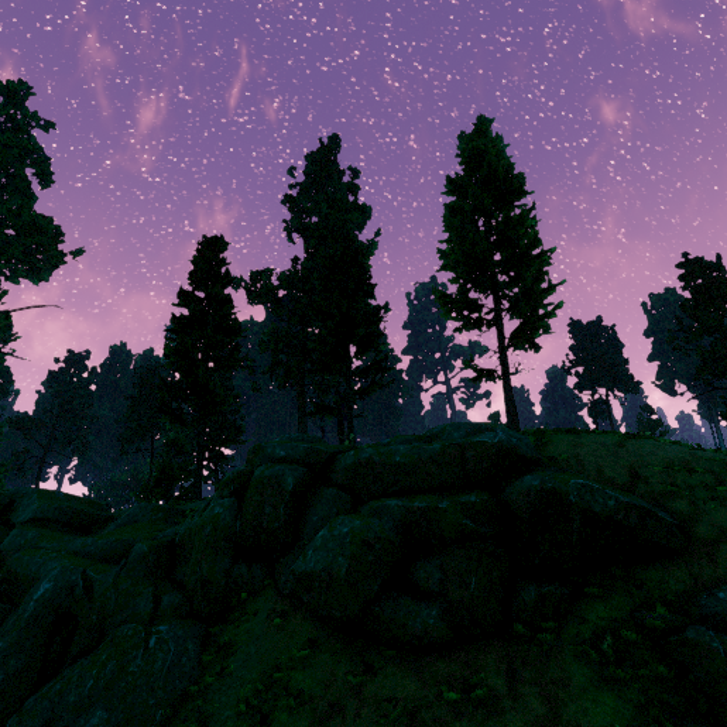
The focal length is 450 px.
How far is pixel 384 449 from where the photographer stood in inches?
505

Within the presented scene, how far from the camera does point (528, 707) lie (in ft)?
23.7

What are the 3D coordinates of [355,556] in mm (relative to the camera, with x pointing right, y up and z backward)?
(-184, -4127, -9465)

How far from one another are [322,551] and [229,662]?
3.90 metres

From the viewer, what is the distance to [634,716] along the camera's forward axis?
6716mm

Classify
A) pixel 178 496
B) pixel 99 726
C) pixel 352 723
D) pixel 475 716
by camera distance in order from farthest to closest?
pixel 178 496, pixel 99 726, pixel 352 723, pixel 475 716

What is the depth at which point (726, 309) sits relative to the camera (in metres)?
38.8

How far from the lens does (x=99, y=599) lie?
13.3 m

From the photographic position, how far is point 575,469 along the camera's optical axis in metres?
11.3

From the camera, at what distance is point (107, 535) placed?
16.5 m

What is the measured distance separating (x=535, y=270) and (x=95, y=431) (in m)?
82.6

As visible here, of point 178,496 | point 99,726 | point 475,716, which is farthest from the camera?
point 178,496

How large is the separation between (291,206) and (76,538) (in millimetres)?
36122

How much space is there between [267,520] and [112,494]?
2895 inches

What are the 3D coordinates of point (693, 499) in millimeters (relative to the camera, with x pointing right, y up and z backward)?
(7245, -2996, -9907)

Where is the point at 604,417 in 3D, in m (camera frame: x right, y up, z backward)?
(38.10, -8.64, -71.58)

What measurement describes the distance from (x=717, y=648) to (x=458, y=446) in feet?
18.7

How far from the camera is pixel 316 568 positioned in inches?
381

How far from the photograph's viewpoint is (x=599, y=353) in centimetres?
6993

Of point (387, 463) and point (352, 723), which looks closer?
point (352, 723)

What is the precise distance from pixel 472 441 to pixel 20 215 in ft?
166

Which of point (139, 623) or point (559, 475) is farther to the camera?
point (139, 623)

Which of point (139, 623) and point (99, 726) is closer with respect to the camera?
point (99, 726)
